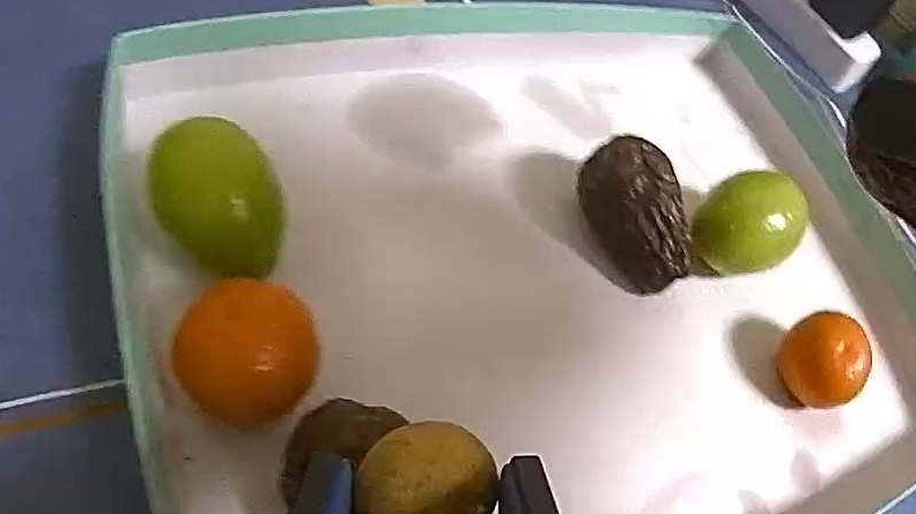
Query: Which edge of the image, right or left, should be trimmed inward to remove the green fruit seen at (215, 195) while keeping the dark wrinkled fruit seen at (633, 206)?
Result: left
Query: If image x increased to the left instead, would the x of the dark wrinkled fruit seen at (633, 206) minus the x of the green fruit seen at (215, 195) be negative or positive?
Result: negative
